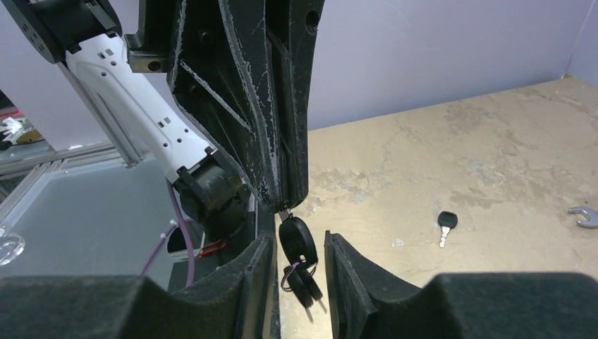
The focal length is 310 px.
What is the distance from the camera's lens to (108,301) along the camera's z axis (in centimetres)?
3.3

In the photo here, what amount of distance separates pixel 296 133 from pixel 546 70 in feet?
2.723

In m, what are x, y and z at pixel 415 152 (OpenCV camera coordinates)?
(0.212, -0.041, 0.587)

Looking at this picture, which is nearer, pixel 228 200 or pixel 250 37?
pixel 250 37

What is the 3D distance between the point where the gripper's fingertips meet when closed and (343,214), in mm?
366

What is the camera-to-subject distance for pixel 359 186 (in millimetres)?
546

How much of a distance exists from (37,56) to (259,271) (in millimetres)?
850

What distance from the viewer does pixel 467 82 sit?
2.290 ft

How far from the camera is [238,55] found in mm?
114

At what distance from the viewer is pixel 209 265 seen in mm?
465

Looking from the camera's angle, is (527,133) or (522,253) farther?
(527,133)

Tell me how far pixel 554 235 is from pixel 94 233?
2.461ft

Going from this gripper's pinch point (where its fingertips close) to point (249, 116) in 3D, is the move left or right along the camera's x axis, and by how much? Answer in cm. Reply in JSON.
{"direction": "left", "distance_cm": 2.1}

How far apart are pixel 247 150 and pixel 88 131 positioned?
844 mm

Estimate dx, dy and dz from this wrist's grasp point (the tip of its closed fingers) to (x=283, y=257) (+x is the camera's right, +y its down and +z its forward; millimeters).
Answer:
(-30, 100, 316)

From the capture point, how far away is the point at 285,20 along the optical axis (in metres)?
0.122

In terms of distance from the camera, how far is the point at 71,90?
0.714 meters

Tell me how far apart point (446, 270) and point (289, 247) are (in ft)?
1.122

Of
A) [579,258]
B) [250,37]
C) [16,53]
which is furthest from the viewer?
[16,53]

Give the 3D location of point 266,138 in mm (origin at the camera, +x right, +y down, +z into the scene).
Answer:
(-16, -15, 126)

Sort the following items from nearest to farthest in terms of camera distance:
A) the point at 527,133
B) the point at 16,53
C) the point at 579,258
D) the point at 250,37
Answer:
the point at 250,37
the point at 579,258
the point at 527,133
the point at 16,53

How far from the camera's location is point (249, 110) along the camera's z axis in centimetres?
12.9

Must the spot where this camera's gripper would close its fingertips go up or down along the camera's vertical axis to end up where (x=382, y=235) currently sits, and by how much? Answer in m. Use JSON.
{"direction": "down", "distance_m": 0.067}

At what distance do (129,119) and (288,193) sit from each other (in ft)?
1.133

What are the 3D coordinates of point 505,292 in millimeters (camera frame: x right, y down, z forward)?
(22, 13, 33)

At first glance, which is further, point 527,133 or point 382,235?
point 527,133

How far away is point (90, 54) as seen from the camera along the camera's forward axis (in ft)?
1.195
